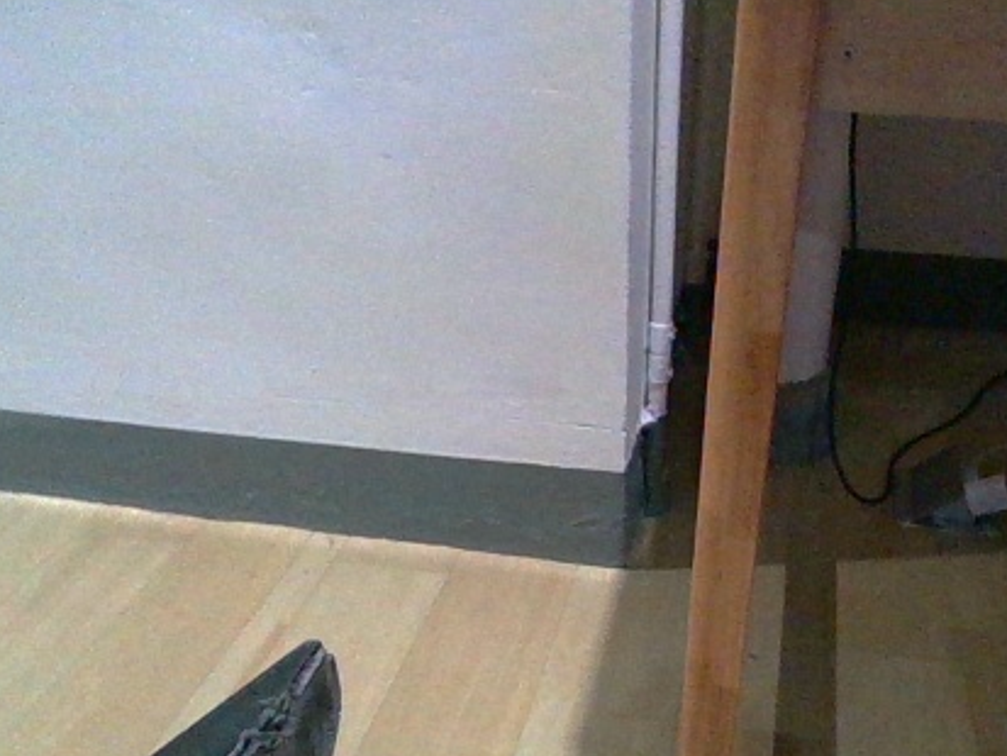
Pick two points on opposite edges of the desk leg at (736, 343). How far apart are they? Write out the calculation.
Physical span: about 3.7 cm
Edges: (711, 341), (781, 348)
Apparent span = sqrt((781 - 711)^2 + (348 - 341)^2) = 70 px
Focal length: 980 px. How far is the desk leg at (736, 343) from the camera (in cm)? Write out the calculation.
Depth = focal length * physical span / apparent span = 980 * 3.7 / 70 = 51.8 cm
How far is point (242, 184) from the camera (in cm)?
78.1
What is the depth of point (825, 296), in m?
0.971
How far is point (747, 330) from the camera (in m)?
0.507
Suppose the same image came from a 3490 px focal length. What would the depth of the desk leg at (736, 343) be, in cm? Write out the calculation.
Depth = focal length * physical span / apparent span = 3490 * 3.7 / 70 = 184.5 cm
